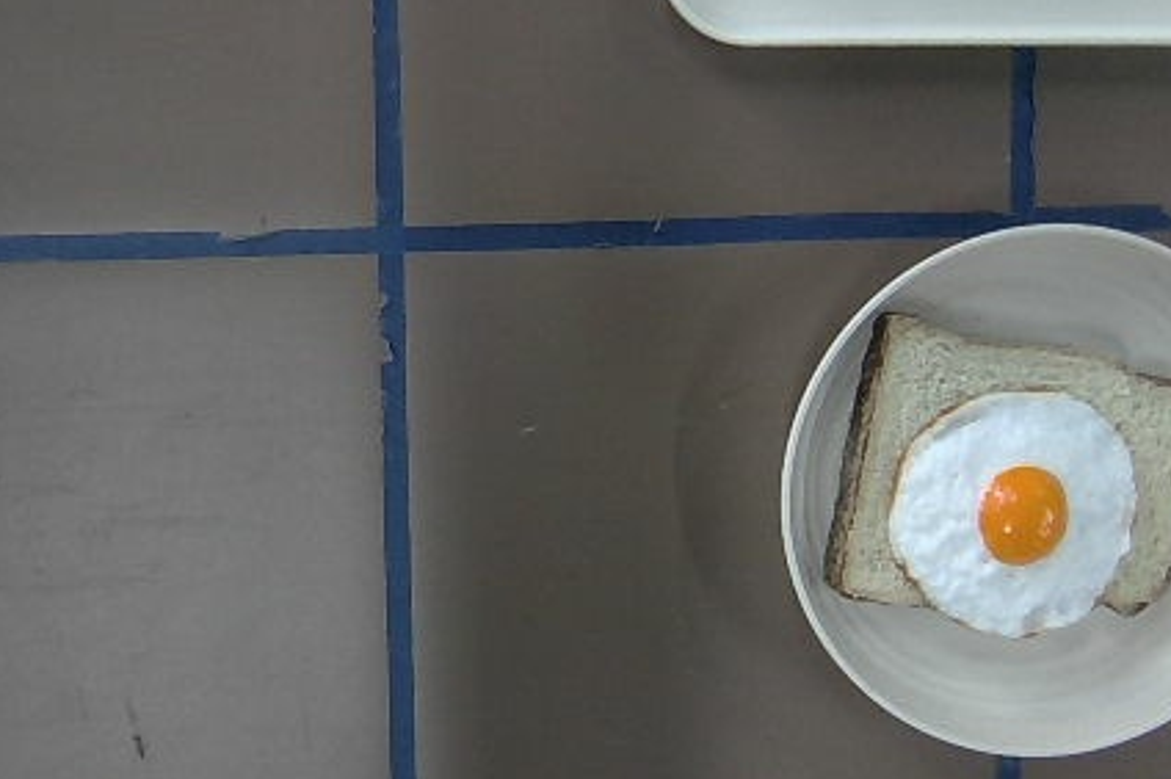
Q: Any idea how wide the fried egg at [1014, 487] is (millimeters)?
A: ~93 mm.
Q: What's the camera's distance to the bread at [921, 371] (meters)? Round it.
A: ~0.47 m.
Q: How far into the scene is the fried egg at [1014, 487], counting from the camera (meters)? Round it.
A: ~0.46 m.
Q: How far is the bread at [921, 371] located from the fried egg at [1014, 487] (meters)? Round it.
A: ~0.05 m.
